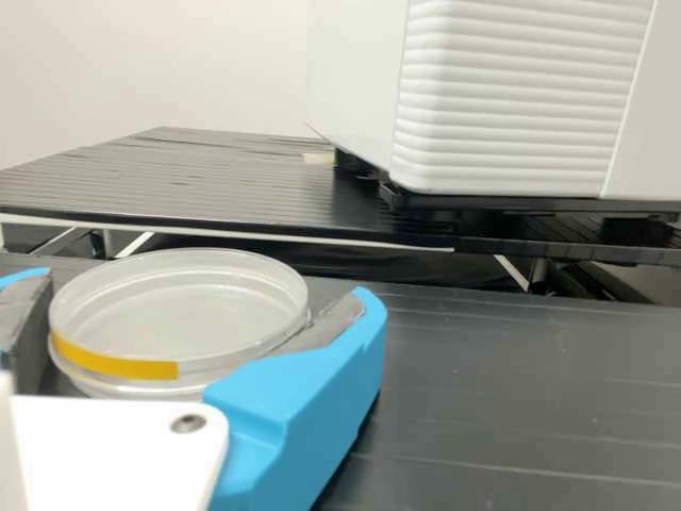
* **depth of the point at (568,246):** 344 mm
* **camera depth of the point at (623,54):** 262 mm
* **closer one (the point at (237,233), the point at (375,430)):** the point at (375,430)
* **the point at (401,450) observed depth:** 139 mm
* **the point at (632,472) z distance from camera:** 137 mm
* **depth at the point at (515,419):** 156 mm
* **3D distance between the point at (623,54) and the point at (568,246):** 132 mm
